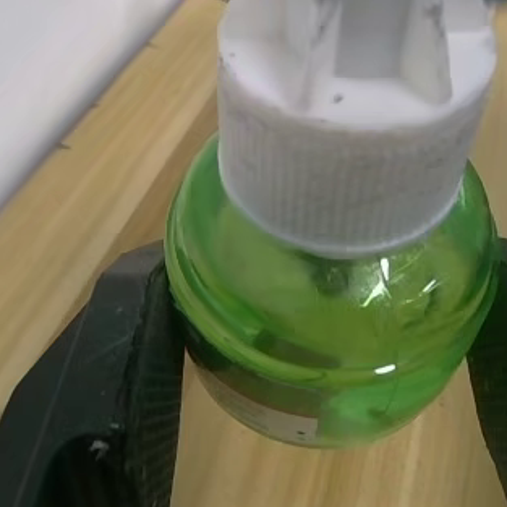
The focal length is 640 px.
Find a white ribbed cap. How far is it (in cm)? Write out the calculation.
Pixel: (357, 46)
Opposite edges: (219, 38), (491, 38)
Apparent size = 491 - 219 = 272 px
Actual size ≈ 2.5 cm
Distance = focal length * actual size / apparent size = 640 * 2.5 / 272 = 5.9 cm
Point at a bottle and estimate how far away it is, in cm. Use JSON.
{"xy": [331, 255], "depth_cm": 6.2}
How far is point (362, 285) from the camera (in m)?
0.065
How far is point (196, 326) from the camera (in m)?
0.073
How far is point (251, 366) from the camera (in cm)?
7.0
